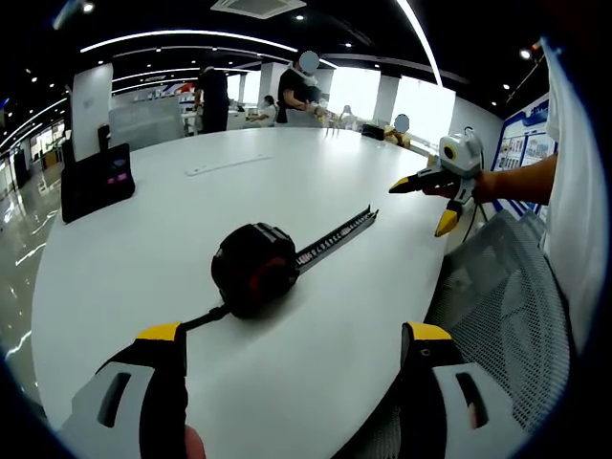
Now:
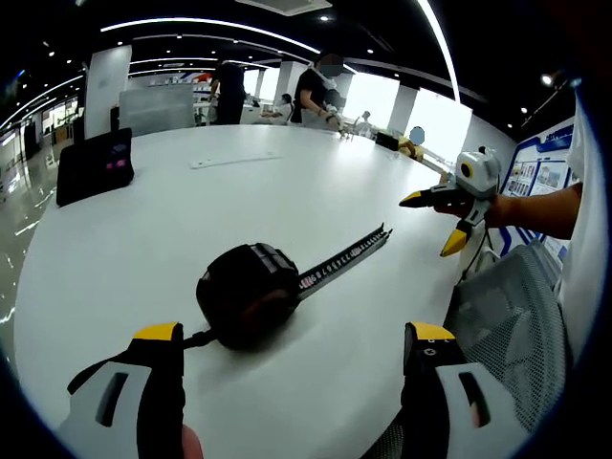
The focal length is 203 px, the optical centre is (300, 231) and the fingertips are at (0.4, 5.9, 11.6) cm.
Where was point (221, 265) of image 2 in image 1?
[230, 242]
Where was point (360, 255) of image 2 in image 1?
[349, 234]
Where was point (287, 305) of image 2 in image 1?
[287, 276]
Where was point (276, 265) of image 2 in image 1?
[275, 236]
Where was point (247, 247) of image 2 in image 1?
[250, 225]
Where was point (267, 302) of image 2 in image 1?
[269, 268]
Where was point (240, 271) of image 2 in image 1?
[246, 245]
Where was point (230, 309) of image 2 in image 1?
[239, 277]
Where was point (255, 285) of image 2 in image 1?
[258, 255]
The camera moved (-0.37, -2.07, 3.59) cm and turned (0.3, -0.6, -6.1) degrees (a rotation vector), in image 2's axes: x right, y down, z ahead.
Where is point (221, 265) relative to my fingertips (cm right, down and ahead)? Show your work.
In image 1: (230, 242)
Lens distortion: too large to triangulate
Depth by eye ~ 13.6 cm
Right of the camera ~ -5.7 cm
Down from the camera ~ 2.4 cm
Offset = (right, down, depth) - fingertips = (-5.7, 2.4, 13.6) - (0.4, 5.9, 11.6) = (-6.1, -3.5, 2.0) cm
Between the fingers? no
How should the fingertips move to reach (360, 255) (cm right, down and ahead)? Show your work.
In image 1: (349, 234)
Lens distortion: small
Without the rotation = (349, 234) rotated by (-0.3, 0.6, 6.1) degrees = (351, 240)
Disparity in y = 240 - 255 = -15 px
Pixels from centre = 240 - 231 = 9 px
Depth = (focal length * move down - pixels from centre * move ahead) / disparity = (203 * (-2.07) - 9 * 3.59) / (-15) = (-420.21 - 32.31) / (-15) = -452.52 / (-15) = 30.2 cm
Right of the camera ~ 9.1 cm
Down from the camera ~ 3.7 cm
Offset = (right, down, depth) - fingertips = (9.1, 3.7, 30.2) - (0.4, 5.9, 11.6) = (8.7, -2.2, 18.6) cm
Between the fingers? no
